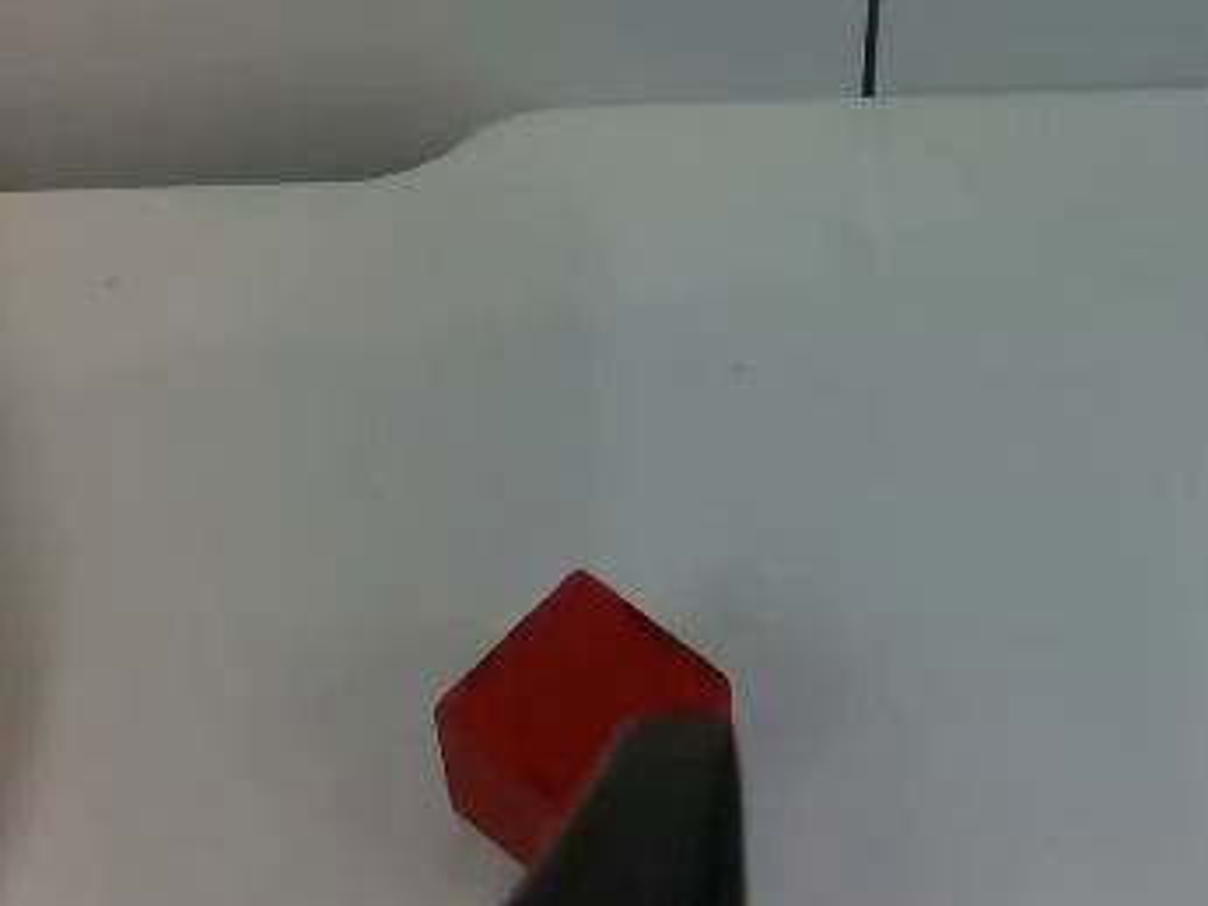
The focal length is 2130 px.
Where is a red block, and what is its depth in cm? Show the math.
Position in the image: (586, 666)
Edge pixels: (467, 821), (664, 631)
Span in pixels = √((664 − 467)² + (821 − 631)²) = 274 px
True span ≈ 6.7 cm
Distance = focal length × true span / span in pixels = 2130 × 6.7 / 274 = 52.1 cm
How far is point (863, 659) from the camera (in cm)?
55.4
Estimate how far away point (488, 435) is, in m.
0.601
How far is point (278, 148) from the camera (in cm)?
68.5
